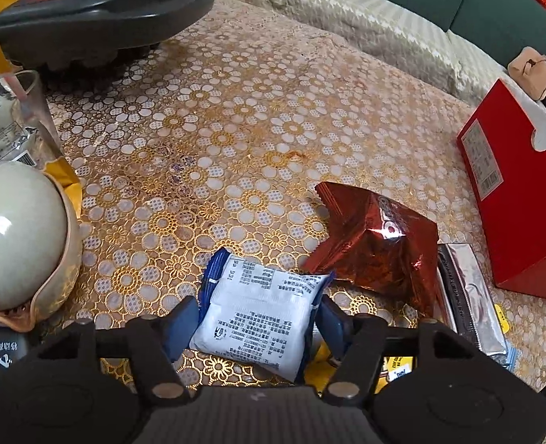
<question>the depth at the spot at pixel 83,290?
A: 15.7cm
B: 46.1cm
C: 26.9cm</question>
<answer>A</answer>
<question>Estimate the camera's range to the spot at pixel 220,370.
A: 25.8cm
B: 15.2cm
C: 43.6cm
D: 73.9cm</question>
<answer>B</answer>
<question>i need the depth for the spot at pixel 375,99
A: 130.3cm
B: 65.5cm
C: 32.9cm</question>
<answer>C</answer>
